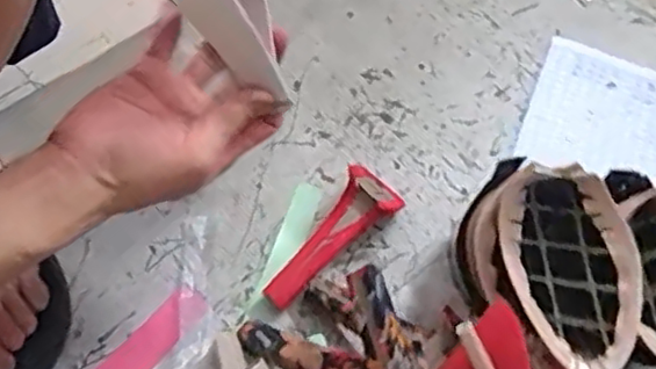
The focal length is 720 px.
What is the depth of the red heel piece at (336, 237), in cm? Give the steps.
Edge pixels: (263, 294), (388, 186)
Real span ≈ 12.6 cm
Span in the image = √((388 − 263)² + (294 − 186)²) = 165 px
Depth = focal length × real span / span in the image = 720 × 12.6 / 165 = 55.0 cm
